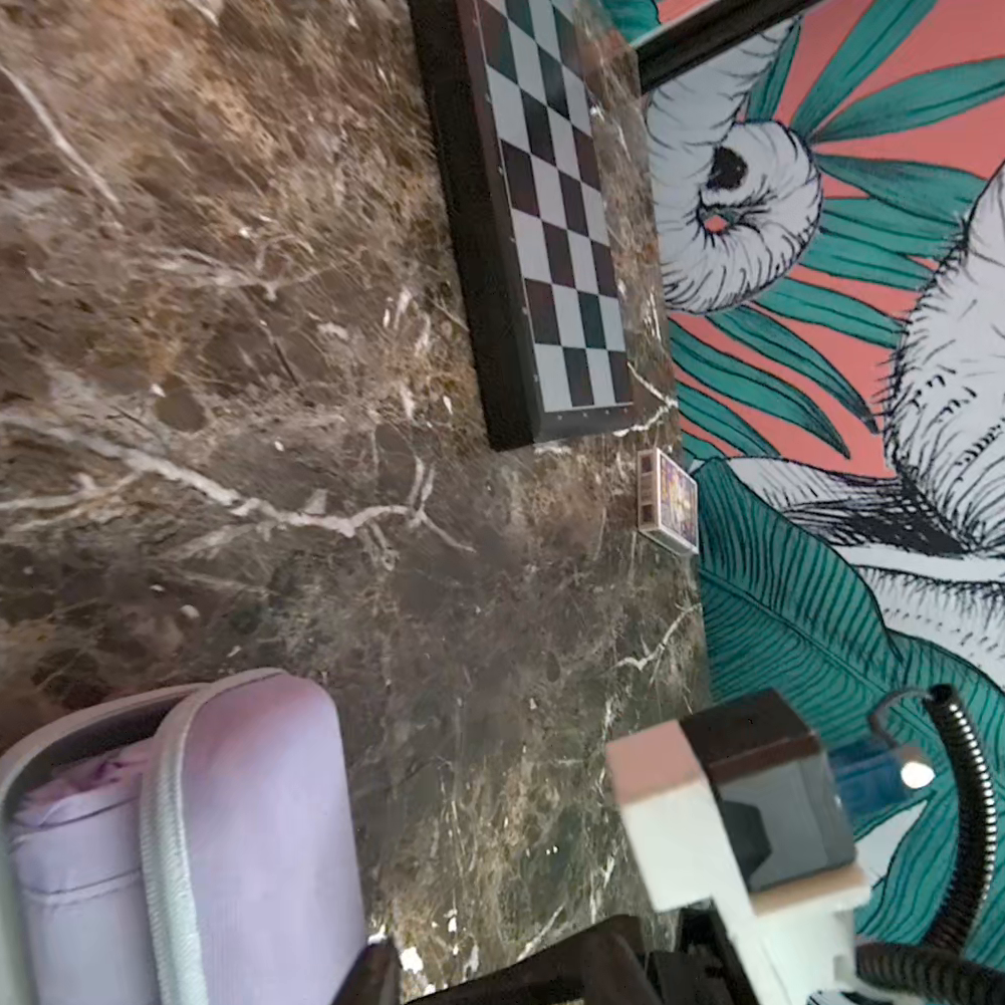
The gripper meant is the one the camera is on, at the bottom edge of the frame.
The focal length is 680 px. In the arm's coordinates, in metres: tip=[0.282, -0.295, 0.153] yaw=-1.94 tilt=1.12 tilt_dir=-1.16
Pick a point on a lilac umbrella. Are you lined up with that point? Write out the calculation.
Lilac umbrella: pixel (75, 918)
Where the gripper would land if lowered straight down: (115, 885)
Error right in the image ≈ -0.005 m
Error up in the image ≈ -0.006 m
Image right, in the arm's axes = (cos(yaw), sin(yaw)) = (cos(-1.94), sin(-1.94)) = (-0.361, -0.933)
Image up, in the arm's axes = (-sin(yaw), cos(yaw)) = (0.933, -0.361)
Move = error right * image right + error up * image up = -0.005 * (-0.361, -0.933) + (-0.006) * (0.933, -0.361) = (-0.004, 0.007) m
Goal = tip + move = (0.282, -0.295) + (-0.004, 0.007) = (0.278, -0.288) m
Length of the move = sqrt((-0.004)^2 + 0.007^2) = 0.008 m
Lined up (within 0.02 m)? 0.008 < 0.02, so yes
